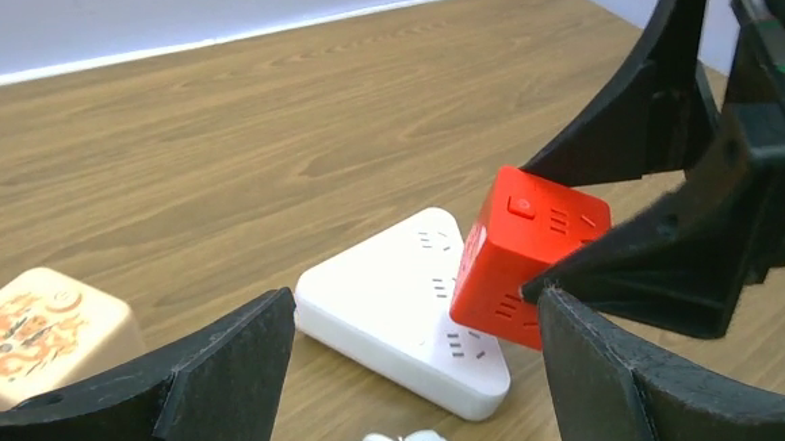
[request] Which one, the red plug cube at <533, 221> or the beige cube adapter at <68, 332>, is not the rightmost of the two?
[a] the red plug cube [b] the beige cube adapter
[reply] [b] the beige cube adapter
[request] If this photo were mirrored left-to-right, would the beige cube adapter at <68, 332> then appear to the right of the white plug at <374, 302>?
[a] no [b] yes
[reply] [b] yes
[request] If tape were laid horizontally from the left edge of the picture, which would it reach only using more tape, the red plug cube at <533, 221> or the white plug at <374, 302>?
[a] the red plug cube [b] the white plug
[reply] [a] the red plug cube
